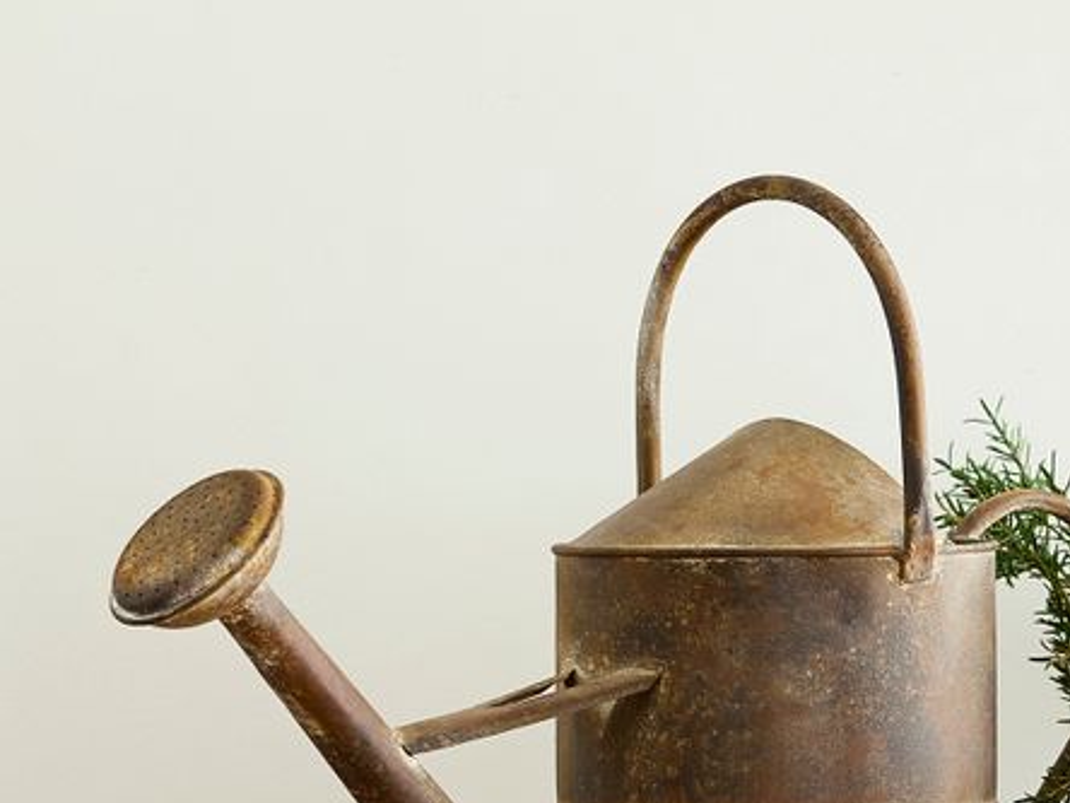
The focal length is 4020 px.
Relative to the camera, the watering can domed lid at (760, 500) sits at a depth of 1.64 m.
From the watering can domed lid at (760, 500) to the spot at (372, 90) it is 0.44 m.
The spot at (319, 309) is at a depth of 1.97 m.
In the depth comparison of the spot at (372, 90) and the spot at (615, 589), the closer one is the spot at (615, 589).
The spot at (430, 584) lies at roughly 1.97 m from the camera.
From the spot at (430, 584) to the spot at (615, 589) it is 0.35 m.
